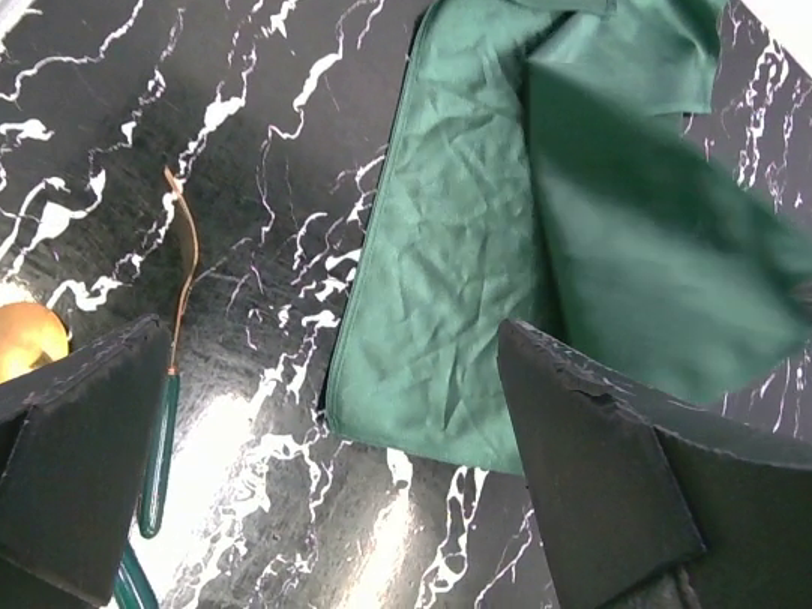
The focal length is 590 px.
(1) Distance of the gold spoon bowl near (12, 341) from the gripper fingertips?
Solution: It measures 0.211 m.
